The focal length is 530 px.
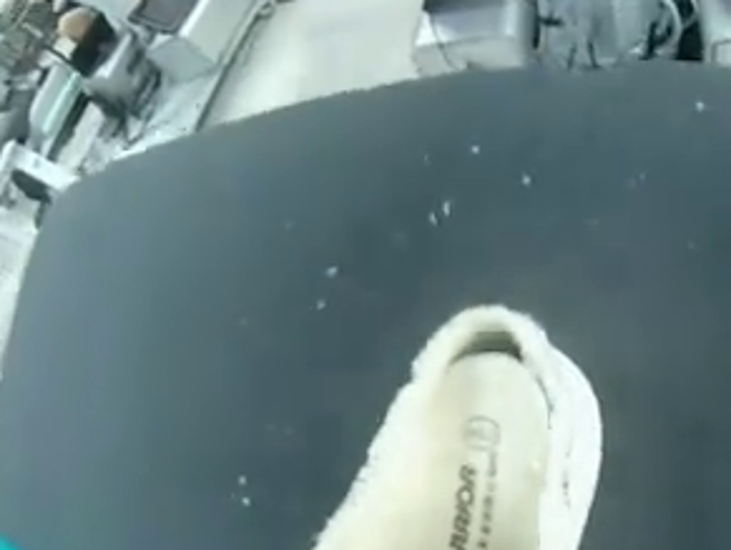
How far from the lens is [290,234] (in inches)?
12.89

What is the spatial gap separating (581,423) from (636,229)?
95 mm

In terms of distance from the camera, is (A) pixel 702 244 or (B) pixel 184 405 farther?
(B) pixel 184 405

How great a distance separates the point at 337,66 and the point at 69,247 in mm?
1262

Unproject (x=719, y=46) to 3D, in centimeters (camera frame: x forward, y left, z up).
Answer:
(71.5, -56.9, 43.8)

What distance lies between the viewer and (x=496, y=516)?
0.160 metres

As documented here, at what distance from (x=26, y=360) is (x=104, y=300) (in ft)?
0.544

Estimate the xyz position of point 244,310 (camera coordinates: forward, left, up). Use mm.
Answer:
(324, 75, -19)

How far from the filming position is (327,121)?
0.353 meters

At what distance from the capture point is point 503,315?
18.5 centimetres

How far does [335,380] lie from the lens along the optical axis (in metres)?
0.272

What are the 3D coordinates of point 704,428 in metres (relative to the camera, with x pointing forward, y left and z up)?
(0.177, -0.136, -0.058)

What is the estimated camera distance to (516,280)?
9.56 inches

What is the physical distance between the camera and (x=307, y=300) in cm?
30.1

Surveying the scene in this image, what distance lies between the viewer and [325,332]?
0.938 ft

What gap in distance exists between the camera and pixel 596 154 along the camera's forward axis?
0.814ft

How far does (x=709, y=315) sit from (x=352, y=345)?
0.571 feet

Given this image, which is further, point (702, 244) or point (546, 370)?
point (702, 244)

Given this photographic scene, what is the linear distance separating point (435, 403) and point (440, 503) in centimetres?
3.6

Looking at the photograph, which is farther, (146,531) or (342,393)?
(146,531)

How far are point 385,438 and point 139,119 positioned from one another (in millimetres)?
2181

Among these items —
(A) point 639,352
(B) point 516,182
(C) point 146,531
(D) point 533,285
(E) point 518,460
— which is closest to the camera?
(E) point 518,460

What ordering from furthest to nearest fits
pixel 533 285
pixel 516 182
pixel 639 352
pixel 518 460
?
pixel 516 182 > pixel 533 285 > pixel 639 352 > pixel 518 460
